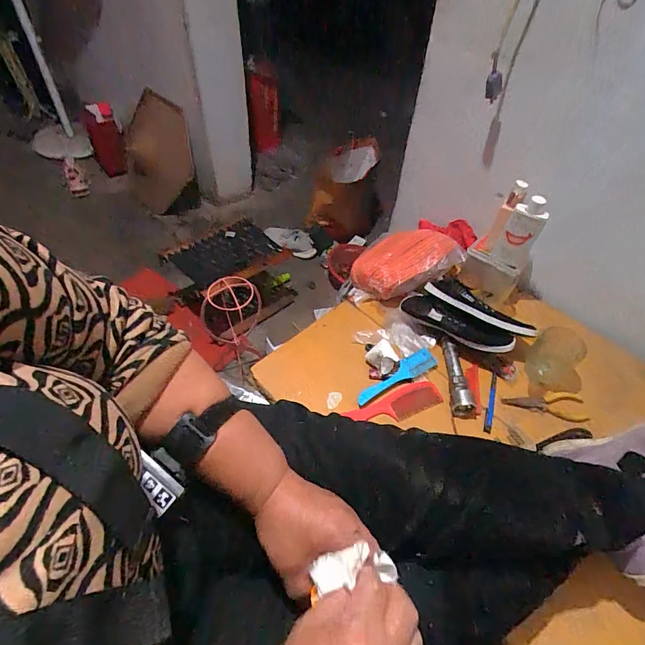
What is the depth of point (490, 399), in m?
0.710
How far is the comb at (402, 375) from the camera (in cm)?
71.7
